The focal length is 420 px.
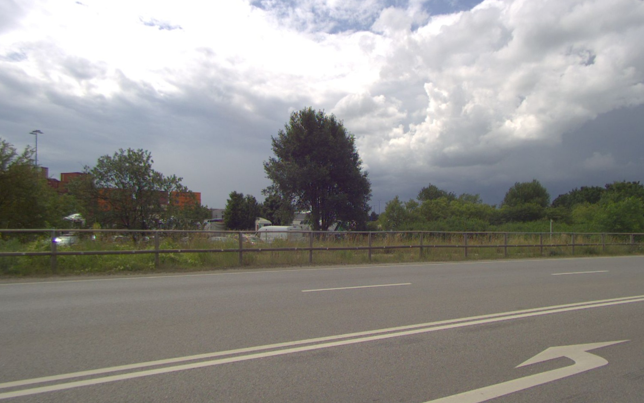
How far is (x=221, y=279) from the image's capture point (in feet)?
32.7

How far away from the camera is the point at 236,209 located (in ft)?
218

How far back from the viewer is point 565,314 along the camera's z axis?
6766mm

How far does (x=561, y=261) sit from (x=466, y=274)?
22.4ft

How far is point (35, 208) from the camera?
1808 centimetres

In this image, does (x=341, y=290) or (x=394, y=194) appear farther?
(x=394, y=194)

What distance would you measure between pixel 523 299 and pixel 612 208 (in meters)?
29.7

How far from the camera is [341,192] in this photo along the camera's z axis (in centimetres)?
3962

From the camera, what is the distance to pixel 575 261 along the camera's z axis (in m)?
16.5

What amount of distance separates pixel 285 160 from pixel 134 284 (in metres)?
30.4

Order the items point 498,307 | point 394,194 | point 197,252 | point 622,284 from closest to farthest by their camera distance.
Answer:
point 498,307
point 622,284
point 197,252
point 394,194

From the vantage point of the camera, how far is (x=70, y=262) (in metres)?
11.4

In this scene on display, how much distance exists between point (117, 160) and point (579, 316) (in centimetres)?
1958

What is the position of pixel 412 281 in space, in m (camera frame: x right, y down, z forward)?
(2.25, 1.90, 10.38)

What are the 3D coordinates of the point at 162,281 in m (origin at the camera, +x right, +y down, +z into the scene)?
(-3.70, 1.77, 9.64)

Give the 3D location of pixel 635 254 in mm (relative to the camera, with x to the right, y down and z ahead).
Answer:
(15517, 2501, 20810)

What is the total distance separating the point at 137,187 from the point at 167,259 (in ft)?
34.7

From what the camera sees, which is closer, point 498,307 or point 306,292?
point 498,307

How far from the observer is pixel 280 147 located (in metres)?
41.4

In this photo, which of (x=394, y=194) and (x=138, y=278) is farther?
(x=394, y=194)

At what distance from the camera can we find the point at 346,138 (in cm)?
4285

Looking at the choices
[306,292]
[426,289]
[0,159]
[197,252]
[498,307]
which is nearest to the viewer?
[498,307]

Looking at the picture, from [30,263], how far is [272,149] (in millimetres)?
31915
